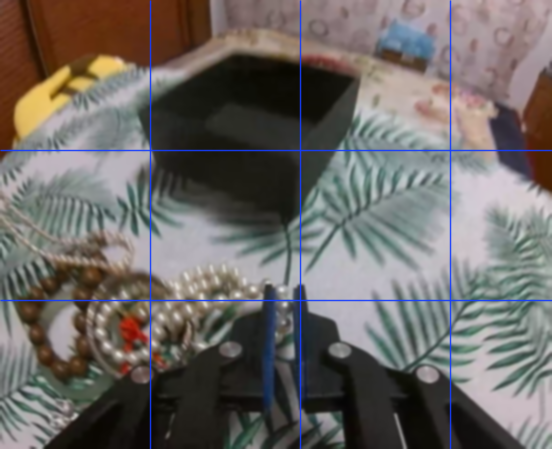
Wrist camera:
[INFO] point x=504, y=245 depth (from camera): 17.1 centimetres
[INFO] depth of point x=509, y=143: 75.4 centimetres
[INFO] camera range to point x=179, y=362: 12.7 centimetres
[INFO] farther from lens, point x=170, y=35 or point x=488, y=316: point x=170, y=35
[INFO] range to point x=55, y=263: 15.6 centimetres
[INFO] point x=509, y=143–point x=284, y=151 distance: 109.0 centimetres
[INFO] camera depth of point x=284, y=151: 14.1 centimetres
